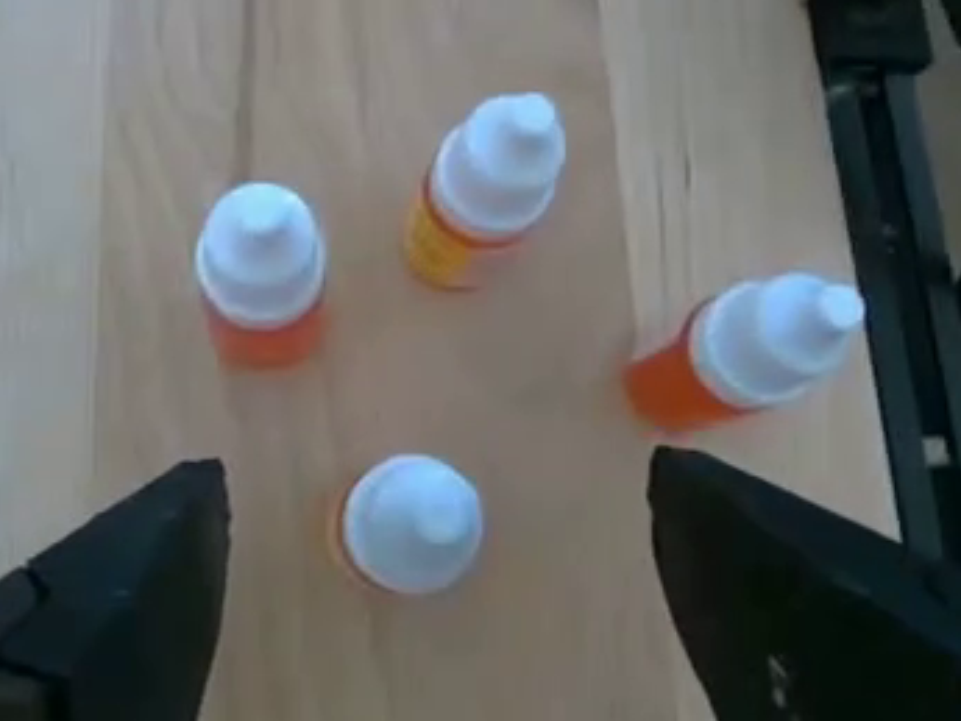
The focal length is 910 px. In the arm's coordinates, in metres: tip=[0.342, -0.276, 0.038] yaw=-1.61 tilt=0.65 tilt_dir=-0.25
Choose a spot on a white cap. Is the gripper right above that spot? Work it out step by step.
White cap: pixel (413, 521)
Spot straight below the gripper: (433, 479)
Error right in the picture ≈ -0.004 m
Error up in the picture ≈ -0.005 m
Picture right, in the arm's axes = (cos(yaw), sin(yaw)) = (cos(-1.61), sin(-1.61)) = (-0.039, -0.999)
Picture up, in the arm's axes = (-sin(yaw), cos(yaw)) = (0.999, -0.039)
Move = error right × picture right + error up × picture up = -0.004 × (-0.039, -0.999) + (-0.005) × (0.999, -0.039) = (-0.005, 0.004) m
New position = tip + move = (0.342, -0.276) + (-0.005, 0.004) = (0.337, -0.272) m
Distance to move = √((-0.005)² + 0.004²) = 0.006 m
Lined up (within 0.02 m)? 0.006 < 0.02, so yes
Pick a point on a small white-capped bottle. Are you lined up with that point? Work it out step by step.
Small white-capped bottle: pixel (499, 157)
Spot straight below the gripper: (433, 479)
Error right in the picture ≈ 0.009 m
Error up in the picture ≈ 0.041 m
Picture right, in the arm's axes = (cos(yaw), sin(yaw)) = (cos(-1.61), sin(-1.61)) = (-0.039, -0.999)
Picture up, in the arm's axes = (-sin(yaw), cos(yaw)) = (0.999, -0.039)
Move = error right × picture right + error up × picture up = 0.009 × (-0.039, -0.999) + 0.041 × (0.999, -0.039) = (0.041, -0.011) m
New position = tip + move = (0.342, -0.276) + (0.041, -0.011) = (0.383, -0.287) m
Distance to move = √(0.041² + (-0.011)²) = 0.042 m
Lined up (within 0.02 m)? 0.042 ≥ 0.02, so no
